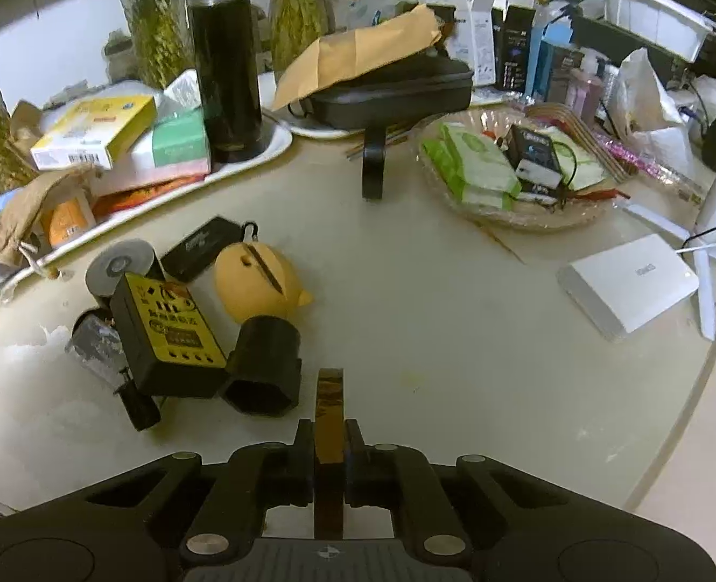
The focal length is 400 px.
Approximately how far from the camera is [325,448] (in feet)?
0.33

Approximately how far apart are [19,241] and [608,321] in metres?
0.50

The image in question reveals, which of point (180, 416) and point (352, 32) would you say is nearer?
point (180, 416)

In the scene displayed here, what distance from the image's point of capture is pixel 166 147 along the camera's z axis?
14.02 inches

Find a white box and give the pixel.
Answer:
(626,282)

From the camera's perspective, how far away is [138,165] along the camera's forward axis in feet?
1.16

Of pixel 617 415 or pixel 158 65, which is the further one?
pixel 158 65

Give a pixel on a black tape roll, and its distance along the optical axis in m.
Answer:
(373, 166), 0.331 m

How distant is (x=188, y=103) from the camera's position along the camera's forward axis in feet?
1.32

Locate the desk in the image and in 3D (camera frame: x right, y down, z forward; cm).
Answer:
[441,346], at (5.6, 3.7, 26.6)

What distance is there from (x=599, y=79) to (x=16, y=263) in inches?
29.81

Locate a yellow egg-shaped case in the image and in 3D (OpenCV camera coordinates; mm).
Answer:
(260, 282), at (-60, -6, 248)

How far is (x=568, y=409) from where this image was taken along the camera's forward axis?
233 mm

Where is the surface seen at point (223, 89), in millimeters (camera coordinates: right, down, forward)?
(-133, -213, 366)

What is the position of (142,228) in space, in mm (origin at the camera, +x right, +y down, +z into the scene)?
(-209, -66, 354)

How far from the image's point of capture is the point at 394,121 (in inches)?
17.33

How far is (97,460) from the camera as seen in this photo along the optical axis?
19.9 cm

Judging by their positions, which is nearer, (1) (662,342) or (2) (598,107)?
(1) (662,342)

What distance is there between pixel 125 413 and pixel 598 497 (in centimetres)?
30.7

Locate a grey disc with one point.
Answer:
(120, 268)

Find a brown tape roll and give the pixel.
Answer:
(330,400)

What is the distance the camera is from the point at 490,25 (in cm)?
52.6

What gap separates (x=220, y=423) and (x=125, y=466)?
0.07m
